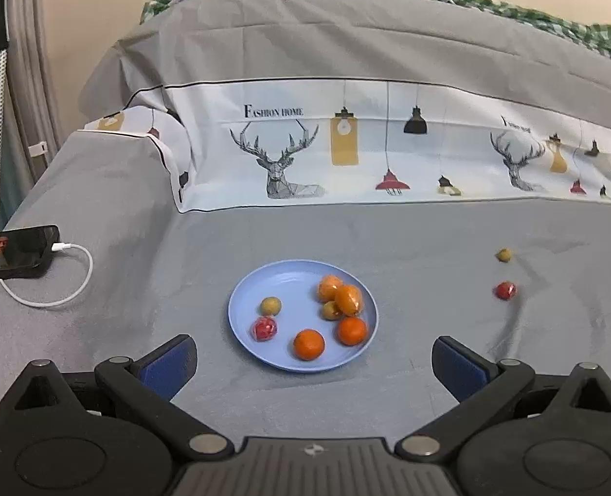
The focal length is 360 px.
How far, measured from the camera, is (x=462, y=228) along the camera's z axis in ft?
2.27

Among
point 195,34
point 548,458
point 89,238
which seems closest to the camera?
point 548,458

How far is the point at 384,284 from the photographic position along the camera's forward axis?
564mm

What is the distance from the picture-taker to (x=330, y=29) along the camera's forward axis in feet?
2.27

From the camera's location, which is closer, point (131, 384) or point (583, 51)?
point (131, 384)

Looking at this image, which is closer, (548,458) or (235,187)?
(548,458)

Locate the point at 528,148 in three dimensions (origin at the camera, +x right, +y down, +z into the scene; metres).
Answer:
(0.598, -0.271, 0.817)

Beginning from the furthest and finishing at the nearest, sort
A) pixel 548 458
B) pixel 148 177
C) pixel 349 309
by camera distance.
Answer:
1. pixel 148 177
2. pixel 349 309
3. pixel 548 458

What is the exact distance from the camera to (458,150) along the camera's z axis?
0.82 metres

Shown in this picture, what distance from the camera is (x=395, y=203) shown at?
0.76m

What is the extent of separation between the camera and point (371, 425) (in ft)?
1.23

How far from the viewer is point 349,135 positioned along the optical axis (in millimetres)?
800

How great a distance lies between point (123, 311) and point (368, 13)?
0.76 m

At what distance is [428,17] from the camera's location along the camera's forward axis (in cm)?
69.3

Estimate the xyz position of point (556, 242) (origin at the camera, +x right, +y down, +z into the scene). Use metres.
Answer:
(0.551, -0.013, 0.658)

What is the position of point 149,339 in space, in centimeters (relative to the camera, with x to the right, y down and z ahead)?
(-20.7, 12.1, 43.9)

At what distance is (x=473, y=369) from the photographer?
0.335ft

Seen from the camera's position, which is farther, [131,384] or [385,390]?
[385,390]

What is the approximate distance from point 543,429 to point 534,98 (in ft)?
3.31

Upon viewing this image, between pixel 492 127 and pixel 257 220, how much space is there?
0.62 metres

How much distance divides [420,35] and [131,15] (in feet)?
2.48

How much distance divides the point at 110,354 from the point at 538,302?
0.63m

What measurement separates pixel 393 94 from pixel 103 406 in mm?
821
